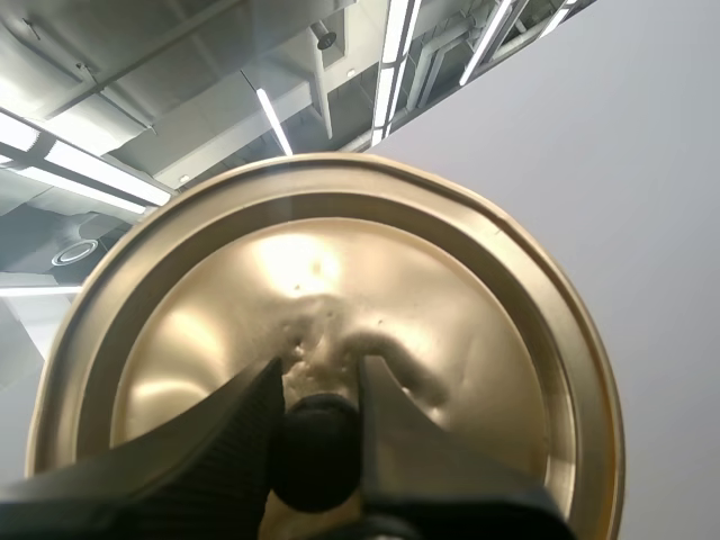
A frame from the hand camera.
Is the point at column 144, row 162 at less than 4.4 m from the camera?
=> Yes.
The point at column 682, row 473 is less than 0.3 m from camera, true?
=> No.
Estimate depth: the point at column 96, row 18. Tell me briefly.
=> Approximately 1.78 m.
